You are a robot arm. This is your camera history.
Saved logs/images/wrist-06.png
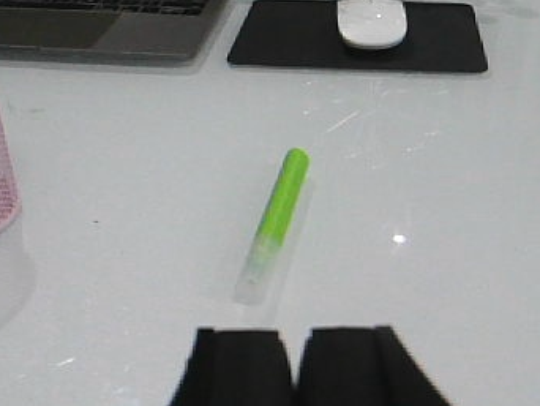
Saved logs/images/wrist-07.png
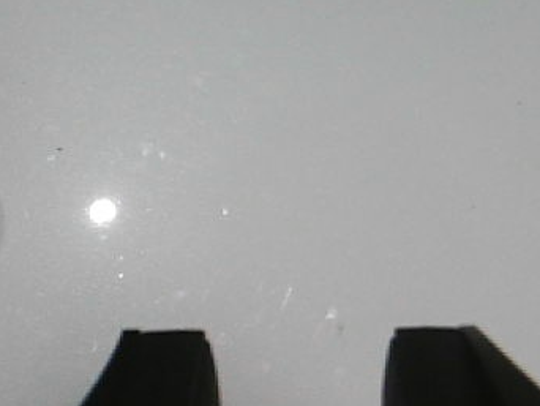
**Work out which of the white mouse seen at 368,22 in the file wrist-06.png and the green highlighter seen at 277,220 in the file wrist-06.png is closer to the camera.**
green highlighter

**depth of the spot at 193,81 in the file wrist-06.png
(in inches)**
23.6

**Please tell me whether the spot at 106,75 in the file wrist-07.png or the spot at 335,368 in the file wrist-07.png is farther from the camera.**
spot at 106,75 in the file wrist-07.png

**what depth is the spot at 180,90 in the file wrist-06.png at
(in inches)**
23.0

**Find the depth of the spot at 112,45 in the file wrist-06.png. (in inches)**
25.1

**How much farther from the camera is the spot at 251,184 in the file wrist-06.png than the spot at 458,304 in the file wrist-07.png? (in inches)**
3.1

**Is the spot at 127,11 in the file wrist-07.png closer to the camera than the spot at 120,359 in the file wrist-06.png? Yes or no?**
No.

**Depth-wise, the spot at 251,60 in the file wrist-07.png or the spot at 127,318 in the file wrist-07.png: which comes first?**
spot at 127,318 in the file wrist-07.png

